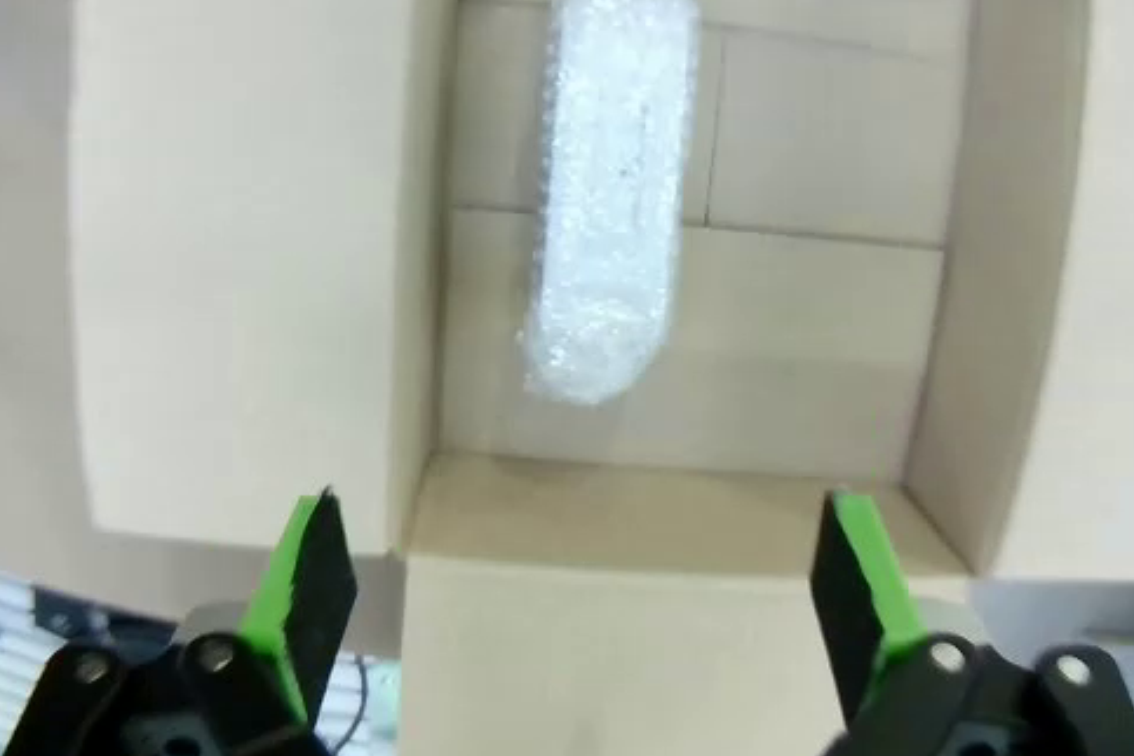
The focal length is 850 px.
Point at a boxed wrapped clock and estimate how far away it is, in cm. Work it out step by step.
Position in the image: (606, 172)
Edges: (543, 166), (681, 179)
Size in the image = sqrt((681 - 543)**2 + (179 - 166)**2) = 139 px
Actual size ~ 5.2 cm
Depth = focal length * actual size / size in the image = 850 * 5.2 / 139 = 31.8 cm
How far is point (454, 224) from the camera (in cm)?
39.6
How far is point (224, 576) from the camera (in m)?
0.446
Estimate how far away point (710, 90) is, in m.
0.378
